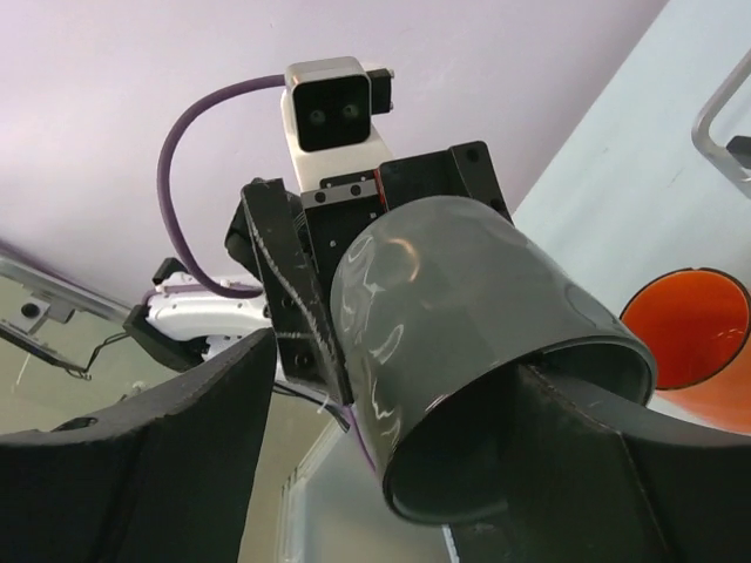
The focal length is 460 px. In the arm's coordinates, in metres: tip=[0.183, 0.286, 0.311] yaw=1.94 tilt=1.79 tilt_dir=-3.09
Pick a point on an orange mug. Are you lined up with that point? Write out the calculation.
Orange mug: at (689, 316)
Spot straight below the gripper: (377, 336)
Gap right in the picture ≈ 0.049 m
Gap up in the picture ≈ 0.163 m
Picture right, in the arm's axes = (cos(yaw), sin(yaw)) = (cos(1.94), sin(1.94)) = (-0.361, 0.933)
Picture up, in the arm's axes = (-sin(yaw), cos(yaw)) = (-0.933, -0.361)
Move = gap right · picture right + gap up · picture up = 0.049 · (-0.361, 0.933) + 0.163 · (-0.933, -0.361) = (-0.170, -0.013) m
Goal = tip + move = (0.183, 0.286) + (-0.170, -0.013) = (0.013, 0.273) m
Length of the move = √((-0.170)² + (-0.013)²) = 0.170 m
Lined up (within 0.02 m)? 0.170 ≥ 0.02, so no
